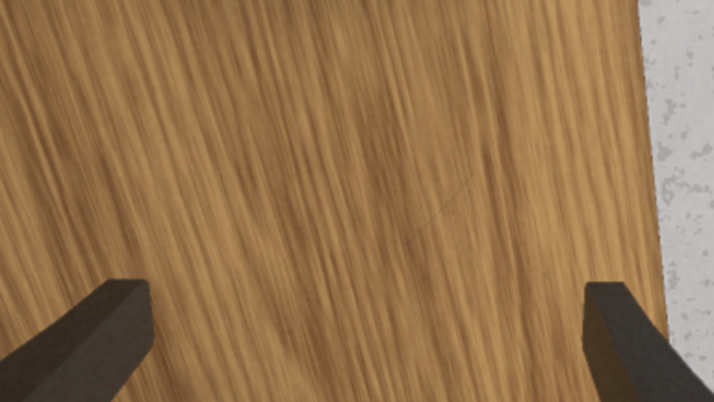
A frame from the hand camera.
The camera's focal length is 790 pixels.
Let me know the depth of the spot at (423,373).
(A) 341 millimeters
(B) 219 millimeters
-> B
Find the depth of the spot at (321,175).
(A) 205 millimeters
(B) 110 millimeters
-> A
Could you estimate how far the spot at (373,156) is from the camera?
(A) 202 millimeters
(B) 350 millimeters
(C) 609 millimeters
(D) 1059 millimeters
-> A
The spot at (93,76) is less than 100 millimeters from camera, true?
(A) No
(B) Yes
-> A
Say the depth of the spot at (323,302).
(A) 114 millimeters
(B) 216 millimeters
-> B
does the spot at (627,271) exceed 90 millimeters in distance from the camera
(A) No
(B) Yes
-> B
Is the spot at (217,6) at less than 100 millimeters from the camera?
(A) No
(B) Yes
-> A
